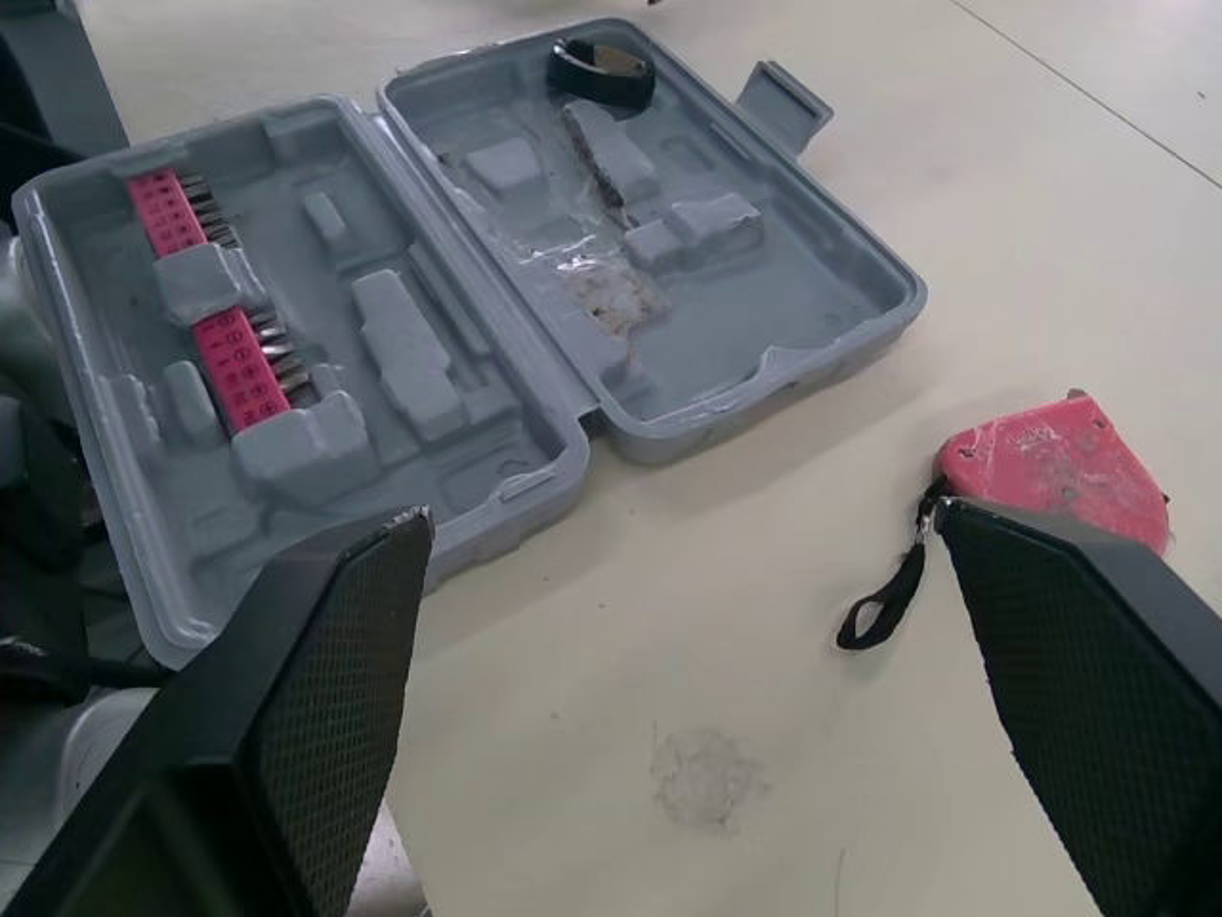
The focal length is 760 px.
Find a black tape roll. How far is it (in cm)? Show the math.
Location: (604, 75)
Endpoints: (548, 61), (654, 87)
Size in the image = √((654 − 548)² + (87 − 61)²) = 109 px
Physical size ≈ 4.4 cm
Distance = focal length × physical size ÷ size in the image = 760 × 4.4 ÷ 109 = 30.7 cm
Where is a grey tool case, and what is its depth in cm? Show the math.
Location: (503, 266)
Endpoints: (81, 430), (825, 193)
Size in the image = √((825 − 81)² + (430 − 193)²) = 781 px
Physical size ≈ 24.6 cm
Distance = focal length × physical size ÷ size in the image = 760 × 24.6 ÷ 781 = 23.9 cm
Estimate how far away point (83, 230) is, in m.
0.263
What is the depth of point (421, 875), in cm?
17.4
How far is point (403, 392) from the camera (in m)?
0.219
